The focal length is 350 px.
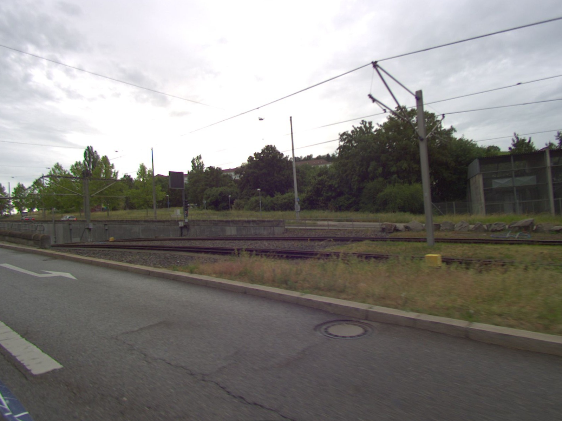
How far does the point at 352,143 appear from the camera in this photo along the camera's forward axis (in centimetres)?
5345

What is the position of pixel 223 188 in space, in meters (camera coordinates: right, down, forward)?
(-12.39, -4.57, 75.77)

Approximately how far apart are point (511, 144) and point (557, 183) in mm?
10717

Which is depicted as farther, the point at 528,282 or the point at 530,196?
the point at 530,196

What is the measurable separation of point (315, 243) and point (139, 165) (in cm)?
5263

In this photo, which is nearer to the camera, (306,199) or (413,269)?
(413,269)

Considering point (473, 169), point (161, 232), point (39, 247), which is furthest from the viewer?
point (473, 169)

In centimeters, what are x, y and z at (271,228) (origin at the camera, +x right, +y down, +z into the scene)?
(-79, 148, 2901)

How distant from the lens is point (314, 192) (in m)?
53.8

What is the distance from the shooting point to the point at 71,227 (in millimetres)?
49846

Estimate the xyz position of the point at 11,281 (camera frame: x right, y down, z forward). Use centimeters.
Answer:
(-620, 159, 790)

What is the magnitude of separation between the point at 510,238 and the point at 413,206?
981 inches

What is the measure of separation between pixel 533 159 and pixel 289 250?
4057cm

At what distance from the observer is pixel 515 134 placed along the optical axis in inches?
1899

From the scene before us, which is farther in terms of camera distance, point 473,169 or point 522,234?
point 473,169

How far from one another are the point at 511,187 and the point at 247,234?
29.9 metres

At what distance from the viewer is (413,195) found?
1669 inches

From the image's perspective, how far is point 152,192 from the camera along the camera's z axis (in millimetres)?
56074

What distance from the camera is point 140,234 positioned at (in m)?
40.2

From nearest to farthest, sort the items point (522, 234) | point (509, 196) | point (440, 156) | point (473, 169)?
1. point (522, 234)
2. point (509, 196)
3. point (473, 169)
4. point (440, 156)

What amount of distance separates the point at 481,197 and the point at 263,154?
3782cm

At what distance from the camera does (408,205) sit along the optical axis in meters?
42.4

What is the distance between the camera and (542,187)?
39.8 meters
